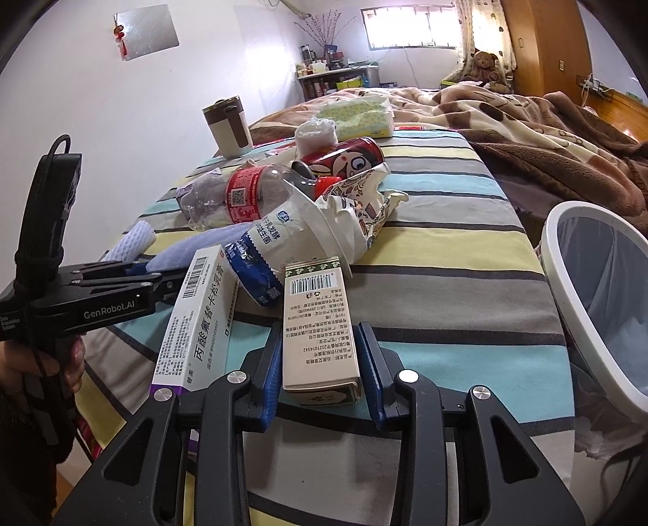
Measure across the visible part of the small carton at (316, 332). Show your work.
Real span ≈ 2.9 cm
Edges: (283, 337), (351, 328)
Apparent span = √((351 − 283)² + (337 − 328)²) = 69 px
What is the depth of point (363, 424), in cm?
9.6
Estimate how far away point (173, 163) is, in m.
1.147
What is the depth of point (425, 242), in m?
0.171
